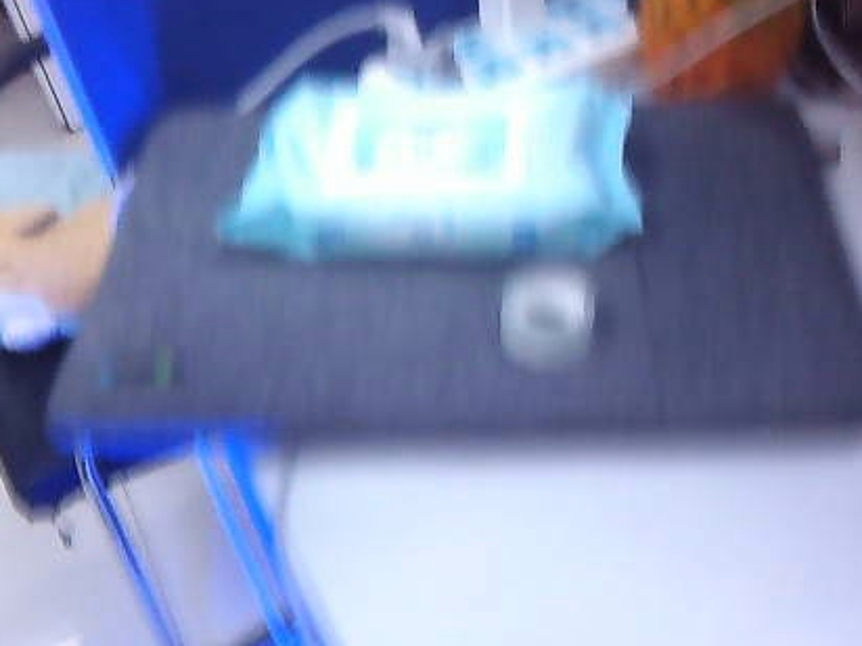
the soft blue wipes pack measured length ... 216 mm
